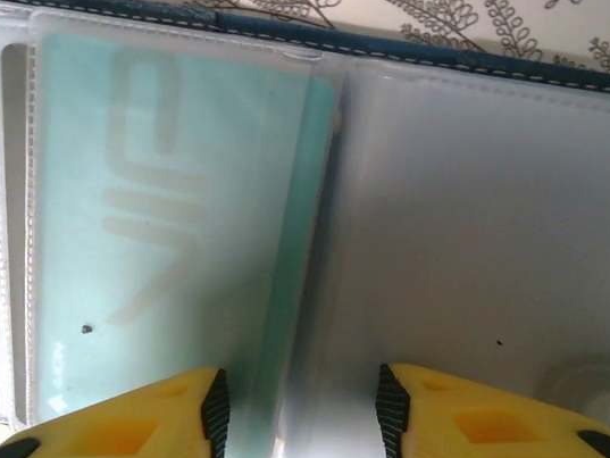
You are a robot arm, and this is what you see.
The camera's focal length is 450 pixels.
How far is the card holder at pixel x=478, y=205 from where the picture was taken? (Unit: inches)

3.3

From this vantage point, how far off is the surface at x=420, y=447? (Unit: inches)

2.7

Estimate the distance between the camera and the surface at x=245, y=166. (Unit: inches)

3.1

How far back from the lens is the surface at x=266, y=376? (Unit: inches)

3.7

